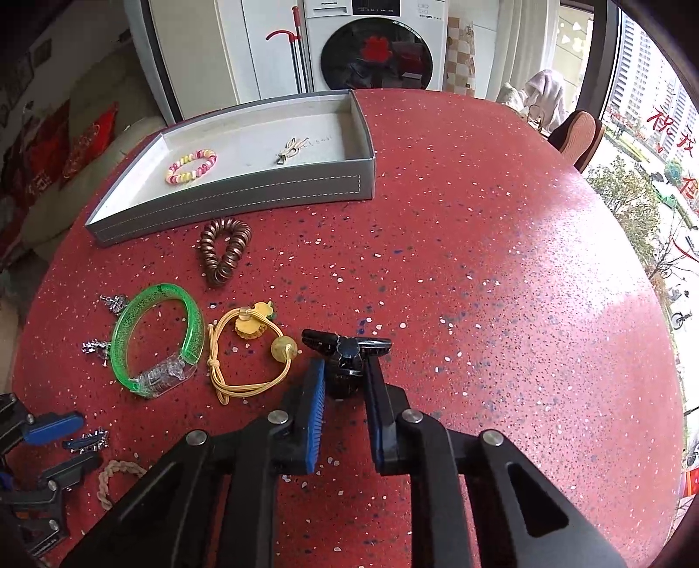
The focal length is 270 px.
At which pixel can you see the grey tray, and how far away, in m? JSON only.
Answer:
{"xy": [245, 192], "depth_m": 0.179}

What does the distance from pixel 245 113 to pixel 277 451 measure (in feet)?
1.264

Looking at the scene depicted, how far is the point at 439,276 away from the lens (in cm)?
15.6

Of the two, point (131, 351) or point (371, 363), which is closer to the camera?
point (371, 363)

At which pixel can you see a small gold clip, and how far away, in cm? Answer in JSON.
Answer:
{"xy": [290, 150], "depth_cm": 23.7}

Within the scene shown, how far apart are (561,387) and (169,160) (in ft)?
1.555

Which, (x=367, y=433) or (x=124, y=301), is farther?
(x=124, y=301)

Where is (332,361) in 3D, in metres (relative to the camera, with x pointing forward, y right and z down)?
(0.118, -0.004, 0.028)

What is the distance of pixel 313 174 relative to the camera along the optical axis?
0.172 m

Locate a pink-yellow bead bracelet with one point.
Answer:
(191,167)

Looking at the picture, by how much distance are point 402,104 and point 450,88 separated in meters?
1.048

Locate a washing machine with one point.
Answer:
(375, 44)

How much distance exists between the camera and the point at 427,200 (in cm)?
19.4

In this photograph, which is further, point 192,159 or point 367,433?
point 192,159

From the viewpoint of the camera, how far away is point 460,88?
919 mm

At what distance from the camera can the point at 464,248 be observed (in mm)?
167

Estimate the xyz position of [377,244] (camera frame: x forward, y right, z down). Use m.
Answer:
(0.171, 0.023, -0.035)

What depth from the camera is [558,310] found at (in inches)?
5.40

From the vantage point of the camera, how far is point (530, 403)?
111mm

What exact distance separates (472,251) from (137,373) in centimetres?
23.7

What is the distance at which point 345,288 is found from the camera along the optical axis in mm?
156
